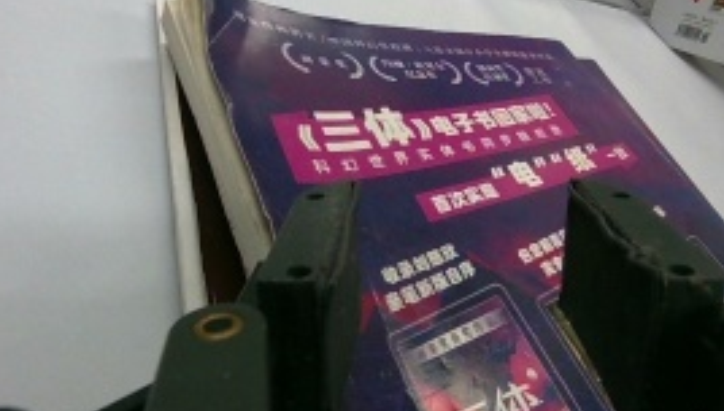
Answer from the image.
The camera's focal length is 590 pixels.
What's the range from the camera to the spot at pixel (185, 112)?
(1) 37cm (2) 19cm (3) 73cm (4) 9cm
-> 2
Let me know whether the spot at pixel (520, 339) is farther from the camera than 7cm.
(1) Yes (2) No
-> 1
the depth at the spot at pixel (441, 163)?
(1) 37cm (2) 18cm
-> 2
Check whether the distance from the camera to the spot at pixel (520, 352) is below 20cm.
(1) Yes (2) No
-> 1
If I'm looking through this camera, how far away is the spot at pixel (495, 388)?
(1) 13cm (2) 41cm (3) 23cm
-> 1
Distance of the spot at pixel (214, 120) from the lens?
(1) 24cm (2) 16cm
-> 2
